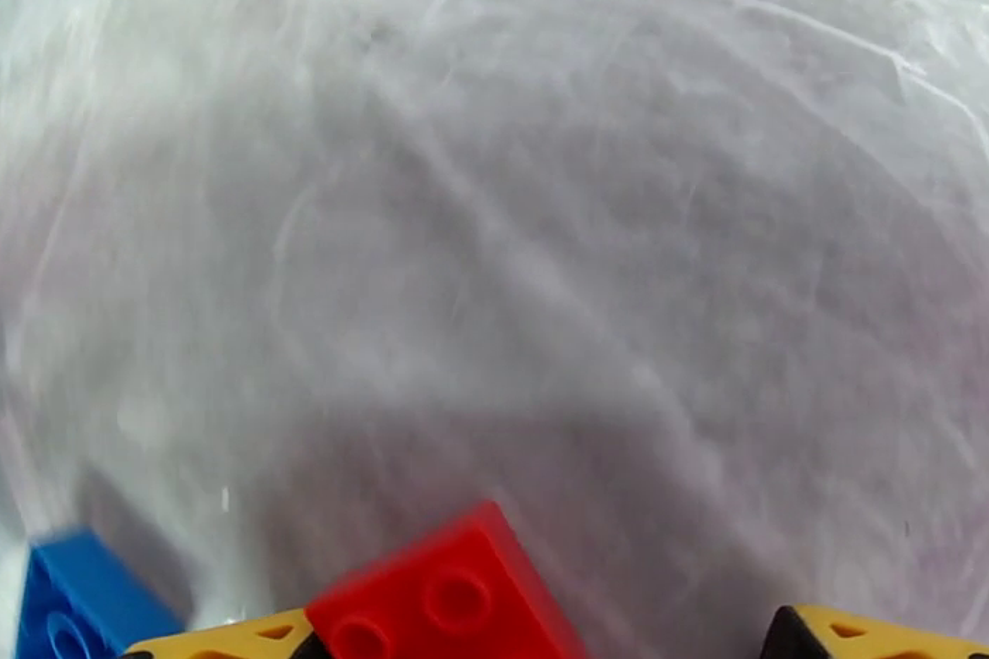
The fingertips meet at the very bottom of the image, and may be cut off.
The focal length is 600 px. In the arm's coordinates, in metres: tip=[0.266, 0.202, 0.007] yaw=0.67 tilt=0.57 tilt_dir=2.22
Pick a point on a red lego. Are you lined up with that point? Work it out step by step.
Red lego: at (462, 647)
Going straight down, the gripper lands at: (567, 642)
Offset right in the picture ≈ -0.015 m
Offset up in the picture ≈ 0.007 m
Picture right, in the arm's axes = (cos(yaw), sin(yaw)) = (cos(0.67), sin(0.67)) = (0.784, 0.621)
Picture up, in the arm's axes = (-sin(yaw), cos(yaw)) = (-0.621, 0.784)
Move = offset right × picture right + offset up × picture up = -0.015 × (0.784, 0.621) + 0.007 × (-0.621, 0.784) = (-0.016, -0.004) m
Target = tip + move = (0.266, 0.202) + (-0.016, -0.004) = (0.250, 0.198) m
Distance to move = √((-0.016)² + (-0.004)²) = 0.016 m
Lined up (within 0.02 m)? 0.016 < 0.02, so yes
